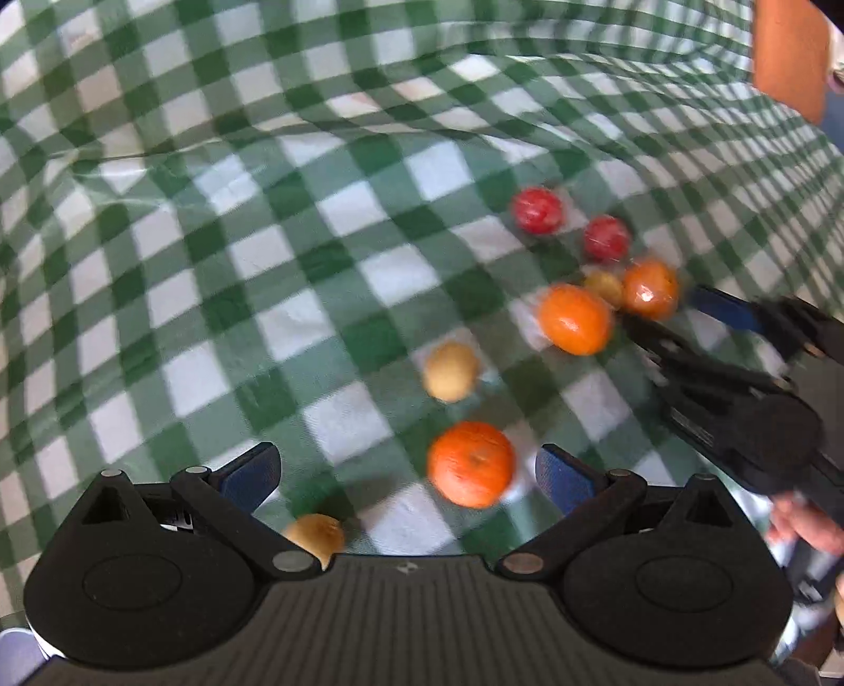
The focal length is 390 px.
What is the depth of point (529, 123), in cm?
26.0
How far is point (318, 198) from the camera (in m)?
0.228
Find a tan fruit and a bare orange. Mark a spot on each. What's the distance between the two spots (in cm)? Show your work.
Tan fruit: at (316, 535), depth ≈ 14.8 cm
Bare orange: at (471, 463), depth ≈ 15.5 cm
Difference across the image ≈ 7.2 cm
Depth difference = 15.5 − 14.8 = 0.7 cm
Distance = √(difference across the image² + depth difference²) = √(7.2² + 0.7²) = 7.2 cm
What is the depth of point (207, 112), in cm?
23.6
